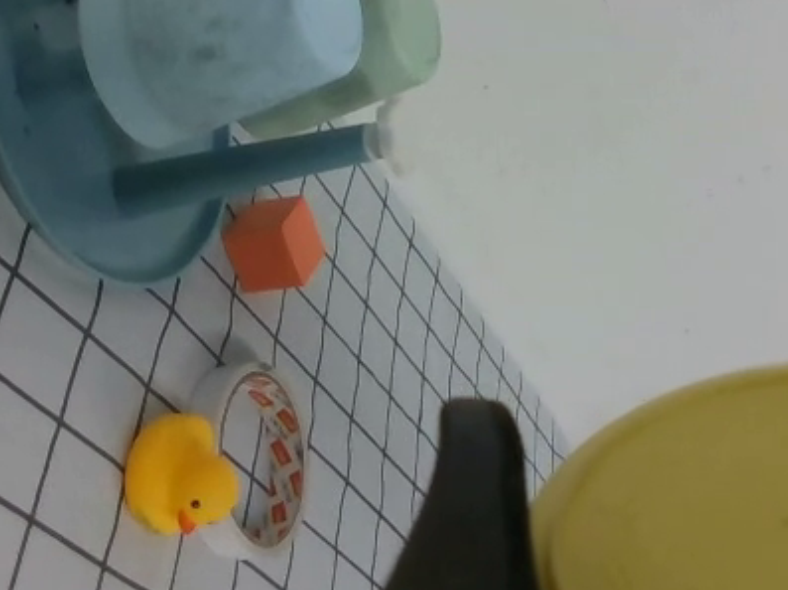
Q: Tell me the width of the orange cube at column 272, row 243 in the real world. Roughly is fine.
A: 5 centimeters
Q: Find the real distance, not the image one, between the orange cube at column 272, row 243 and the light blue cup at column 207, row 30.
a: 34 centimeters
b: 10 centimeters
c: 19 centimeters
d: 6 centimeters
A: c
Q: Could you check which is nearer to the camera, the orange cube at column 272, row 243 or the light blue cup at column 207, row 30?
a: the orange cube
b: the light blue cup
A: b
